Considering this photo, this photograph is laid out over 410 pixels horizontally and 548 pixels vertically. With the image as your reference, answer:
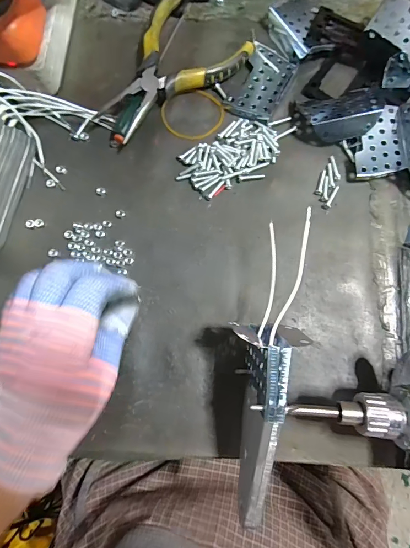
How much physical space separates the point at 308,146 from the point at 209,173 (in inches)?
3.68

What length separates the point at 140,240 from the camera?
11.60 inches

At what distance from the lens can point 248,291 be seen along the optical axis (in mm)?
277

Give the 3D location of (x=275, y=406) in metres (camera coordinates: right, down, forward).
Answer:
(0.042, 0.078, 0.200)

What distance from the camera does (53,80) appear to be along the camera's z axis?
0.314m

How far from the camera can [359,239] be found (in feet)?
0.946

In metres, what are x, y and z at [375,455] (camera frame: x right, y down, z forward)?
(0.131, 0.139, 0.259)

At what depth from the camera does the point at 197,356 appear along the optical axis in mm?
276

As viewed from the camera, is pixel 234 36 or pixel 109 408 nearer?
pixel 109 408

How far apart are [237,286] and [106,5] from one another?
30.7cm

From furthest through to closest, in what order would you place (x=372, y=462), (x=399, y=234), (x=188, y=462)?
1. (x=188, y=462)
2. (x=399, y=234)
3. (x=372, y=462)

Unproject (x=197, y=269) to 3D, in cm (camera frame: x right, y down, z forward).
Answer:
(-0.6, -0.4, 28.8)

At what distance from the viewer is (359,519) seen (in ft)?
1.258

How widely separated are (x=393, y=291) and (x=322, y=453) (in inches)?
5.53

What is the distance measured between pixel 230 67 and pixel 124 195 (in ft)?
0.496

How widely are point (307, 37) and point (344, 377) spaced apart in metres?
0.306

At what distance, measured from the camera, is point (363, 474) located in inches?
16.38

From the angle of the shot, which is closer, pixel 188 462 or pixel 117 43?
pixel 117 43

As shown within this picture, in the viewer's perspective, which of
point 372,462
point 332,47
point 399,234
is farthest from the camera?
point 332,47

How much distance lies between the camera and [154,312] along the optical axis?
28.4 cm

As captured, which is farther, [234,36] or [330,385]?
[234,36]

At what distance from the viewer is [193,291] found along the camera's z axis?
28.5 centimetres

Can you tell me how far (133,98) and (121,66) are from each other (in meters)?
0.058
